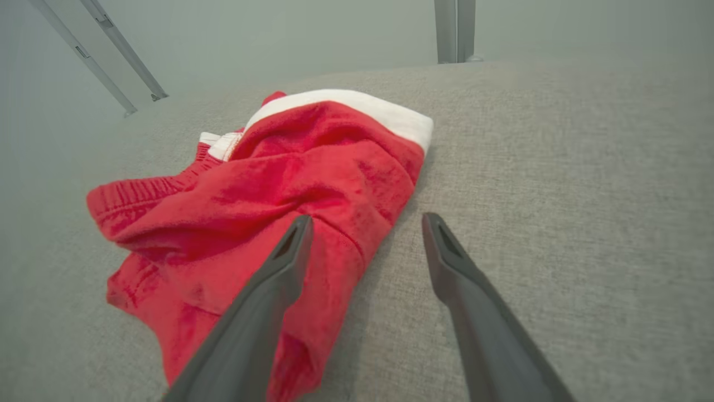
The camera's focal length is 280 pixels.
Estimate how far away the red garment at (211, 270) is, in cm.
13.7
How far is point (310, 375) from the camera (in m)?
0.10
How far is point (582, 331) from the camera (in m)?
0.10
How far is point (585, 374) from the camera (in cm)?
9.2
